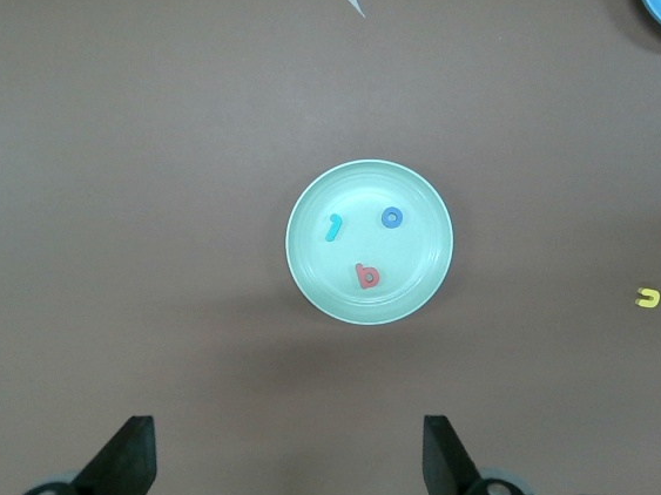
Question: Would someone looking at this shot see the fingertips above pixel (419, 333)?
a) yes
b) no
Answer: b

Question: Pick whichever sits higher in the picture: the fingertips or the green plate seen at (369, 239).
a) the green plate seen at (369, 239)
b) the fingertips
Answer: a

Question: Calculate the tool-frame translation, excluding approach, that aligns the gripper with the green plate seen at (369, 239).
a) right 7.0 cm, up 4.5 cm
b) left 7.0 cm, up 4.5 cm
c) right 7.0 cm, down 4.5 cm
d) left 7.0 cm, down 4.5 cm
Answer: a

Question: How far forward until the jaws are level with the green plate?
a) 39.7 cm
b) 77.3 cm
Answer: a

